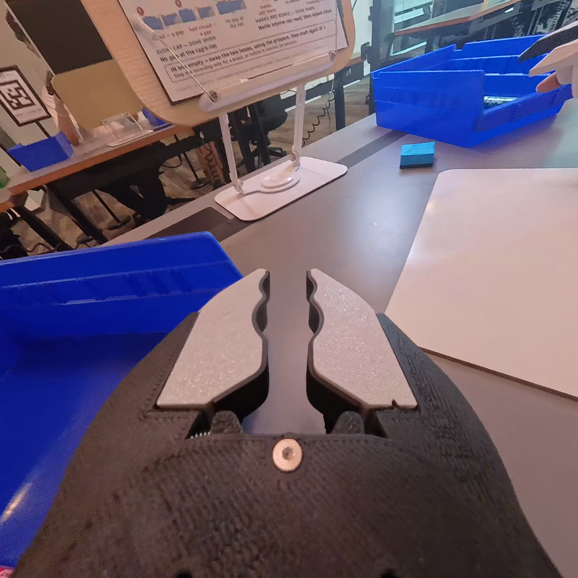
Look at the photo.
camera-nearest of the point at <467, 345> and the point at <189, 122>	point at <467, 345>
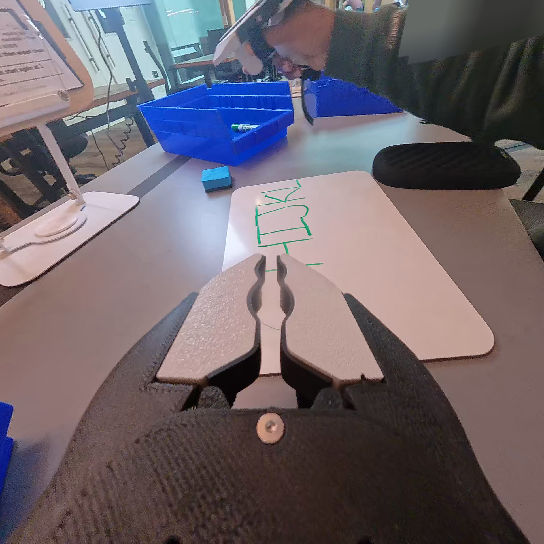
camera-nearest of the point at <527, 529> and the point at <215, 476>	point at <215, 476>
